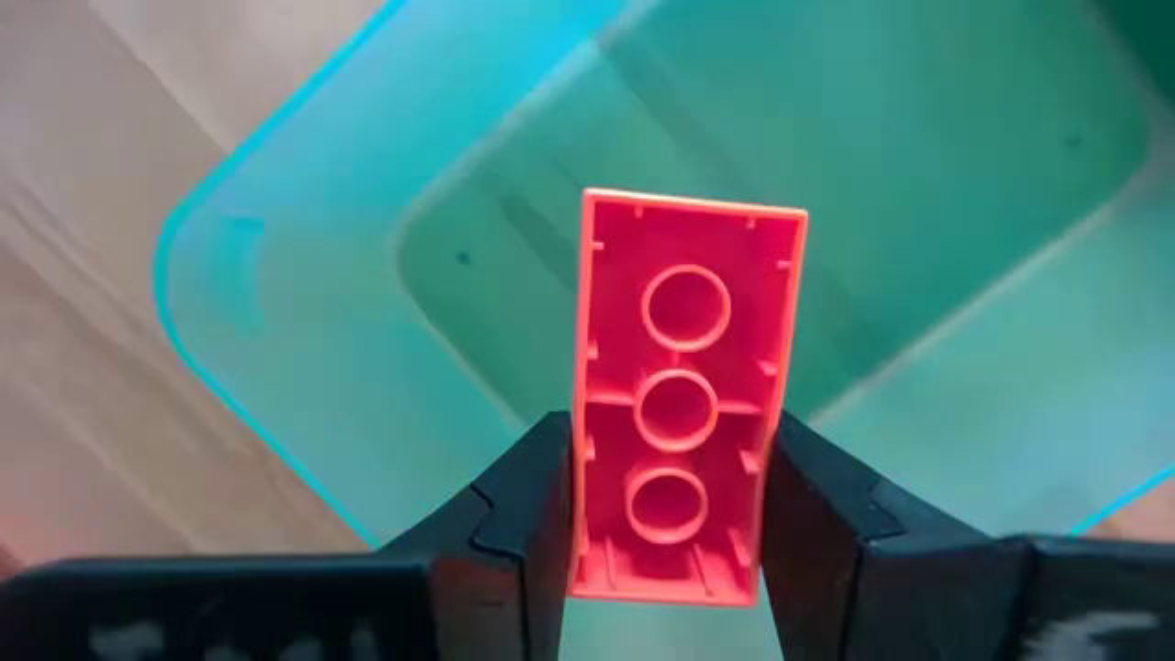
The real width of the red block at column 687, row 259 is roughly 2.9 cm.
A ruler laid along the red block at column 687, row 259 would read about 5.9 cm.
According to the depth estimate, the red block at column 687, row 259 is 8.5 cm from the camera.
